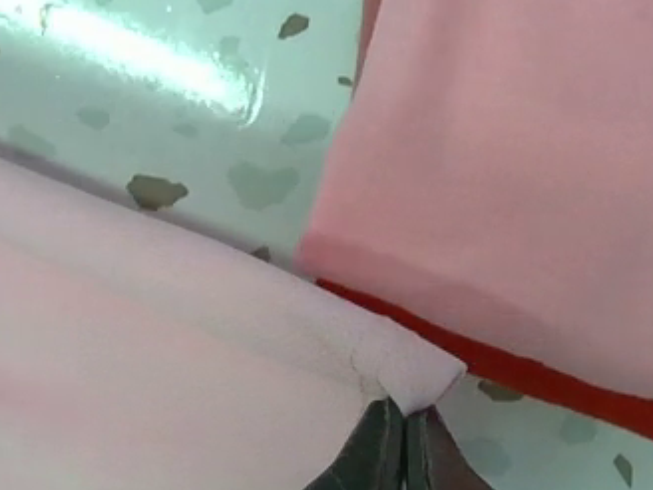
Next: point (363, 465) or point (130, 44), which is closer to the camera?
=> That would be point (363, 465).
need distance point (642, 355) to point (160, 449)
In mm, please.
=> About 165 mm.
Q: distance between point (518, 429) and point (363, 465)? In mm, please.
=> Roughly 143 mm.
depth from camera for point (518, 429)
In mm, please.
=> The depth is 234 mm.
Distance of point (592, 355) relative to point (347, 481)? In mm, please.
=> That's roughly 81 mm.
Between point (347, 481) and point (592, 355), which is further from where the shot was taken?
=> Point (592, 355) is deeper.
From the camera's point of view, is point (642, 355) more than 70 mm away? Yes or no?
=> Yes.
